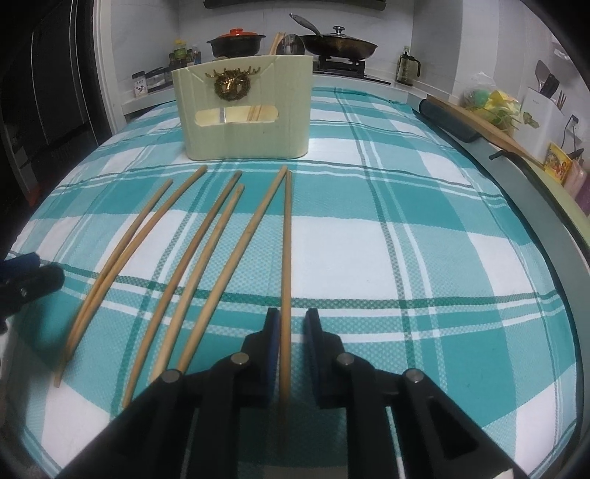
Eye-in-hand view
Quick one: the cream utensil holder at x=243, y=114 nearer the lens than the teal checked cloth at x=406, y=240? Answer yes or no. no
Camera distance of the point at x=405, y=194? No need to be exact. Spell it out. eight inches
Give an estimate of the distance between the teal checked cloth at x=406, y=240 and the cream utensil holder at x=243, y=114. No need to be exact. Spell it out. eight inches
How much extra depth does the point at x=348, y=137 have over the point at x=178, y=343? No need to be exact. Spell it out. seven inches
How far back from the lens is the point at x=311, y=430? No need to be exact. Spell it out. three inches
